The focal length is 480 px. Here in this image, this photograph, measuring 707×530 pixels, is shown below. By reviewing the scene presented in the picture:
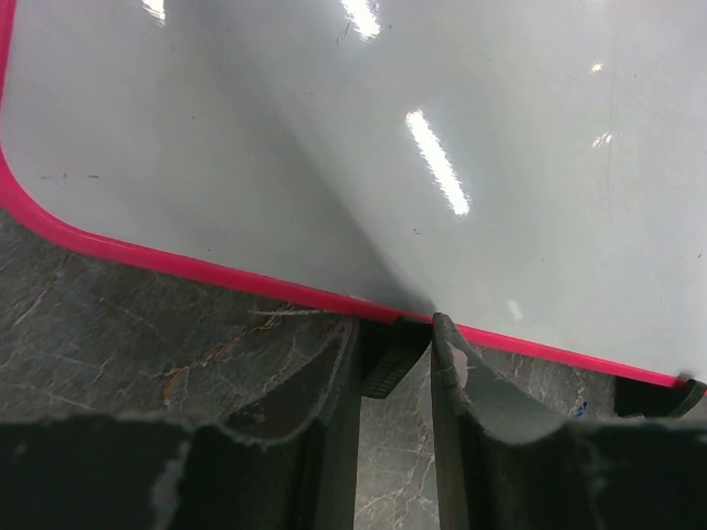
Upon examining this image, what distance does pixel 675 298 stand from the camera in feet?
0.648

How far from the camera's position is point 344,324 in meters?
0.134

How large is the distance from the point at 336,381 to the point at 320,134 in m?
0.078

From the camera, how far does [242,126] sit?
0.134 meters

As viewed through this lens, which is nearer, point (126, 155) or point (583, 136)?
point (126, 155)

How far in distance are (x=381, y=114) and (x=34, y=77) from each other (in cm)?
8.7

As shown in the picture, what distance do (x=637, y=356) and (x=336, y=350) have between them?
15.6 cm

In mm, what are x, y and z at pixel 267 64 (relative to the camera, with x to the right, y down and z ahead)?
(-23, -55, 133)

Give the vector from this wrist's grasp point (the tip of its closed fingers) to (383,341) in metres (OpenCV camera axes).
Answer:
(-0.004, 0.005, 0.004)

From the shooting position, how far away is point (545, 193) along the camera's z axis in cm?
16.9

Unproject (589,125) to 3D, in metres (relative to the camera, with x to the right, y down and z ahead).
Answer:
(0.089, -0.053, 0.171)

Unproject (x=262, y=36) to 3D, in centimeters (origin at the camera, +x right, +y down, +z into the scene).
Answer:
(-2.4, -6.2, 13.2)

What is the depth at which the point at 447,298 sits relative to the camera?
6.38 inches

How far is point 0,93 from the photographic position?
0.119 meters

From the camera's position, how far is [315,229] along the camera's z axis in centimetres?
14.4

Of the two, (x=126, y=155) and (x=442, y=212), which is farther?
(x=442, y=212)

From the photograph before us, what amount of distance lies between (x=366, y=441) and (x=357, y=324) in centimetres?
5.4

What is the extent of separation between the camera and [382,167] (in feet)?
0.488

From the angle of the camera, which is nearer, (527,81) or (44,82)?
(44,82)

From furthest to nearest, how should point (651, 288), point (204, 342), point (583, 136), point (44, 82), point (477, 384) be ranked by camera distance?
point (651, 288), point (583, 136), point (204, 342), point (44, 82), point (477, 384)

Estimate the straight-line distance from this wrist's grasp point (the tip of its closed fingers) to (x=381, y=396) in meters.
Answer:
0.027

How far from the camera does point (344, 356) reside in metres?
0.107

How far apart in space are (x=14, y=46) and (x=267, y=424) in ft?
0.354

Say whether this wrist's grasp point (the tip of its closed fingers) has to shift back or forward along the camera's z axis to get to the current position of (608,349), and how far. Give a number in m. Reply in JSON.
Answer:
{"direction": "forward", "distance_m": 0.043}

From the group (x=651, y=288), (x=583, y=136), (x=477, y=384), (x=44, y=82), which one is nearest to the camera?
(x=477, y=384)

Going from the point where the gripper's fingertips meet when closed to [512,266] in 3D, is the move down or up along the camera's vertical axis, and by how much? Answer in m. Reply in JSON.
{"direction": "up", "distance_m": 0.018}

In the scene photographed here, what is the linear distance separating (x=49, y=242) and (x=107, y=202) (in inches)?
0.87
